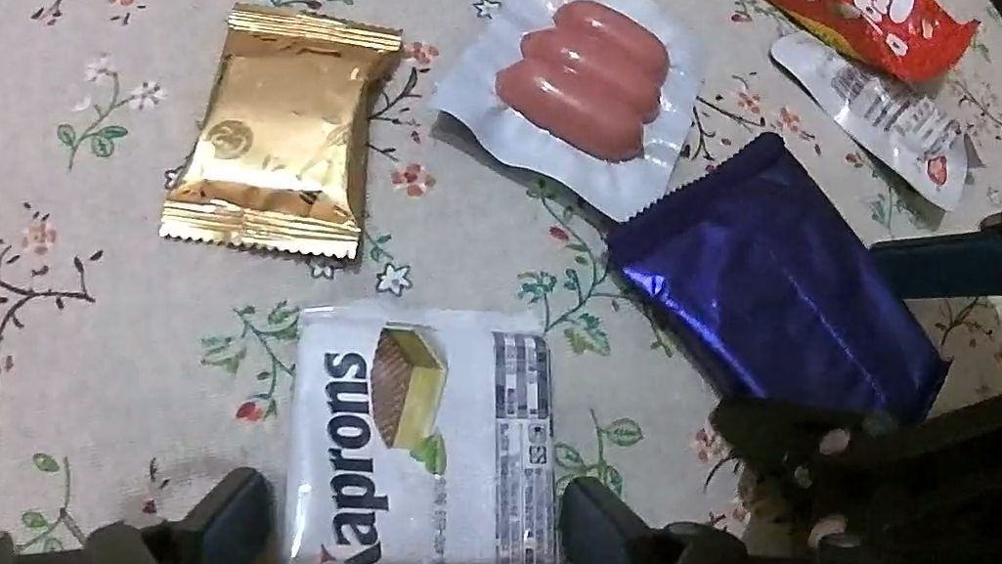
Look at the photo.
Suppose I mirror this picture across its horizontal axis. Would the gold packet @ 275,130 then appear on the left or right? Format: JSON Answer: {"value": "left"}
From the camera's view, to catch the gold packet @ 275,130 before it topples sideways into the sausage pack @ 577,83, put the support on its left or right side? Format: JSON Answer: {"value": "right"}
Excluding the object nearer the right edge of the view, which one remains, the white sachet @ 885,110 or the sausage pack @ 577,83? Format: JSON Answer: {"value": "the sausage pack"}
